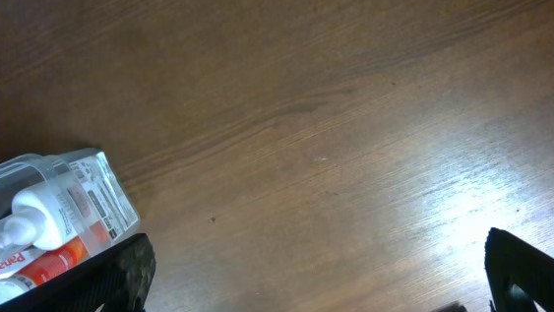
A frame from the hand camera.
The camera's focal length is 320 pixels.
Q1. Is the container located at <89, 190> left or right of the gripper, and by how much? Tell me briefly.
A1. 22.5 centimetres to the left or so.

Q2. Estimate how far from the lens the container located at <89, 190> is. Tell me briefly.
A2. 32.5 centimetres or so.

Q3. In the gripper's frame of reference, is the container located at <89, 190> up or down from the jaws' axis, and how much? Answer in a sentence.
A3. Shift 11.6 centimetres down.

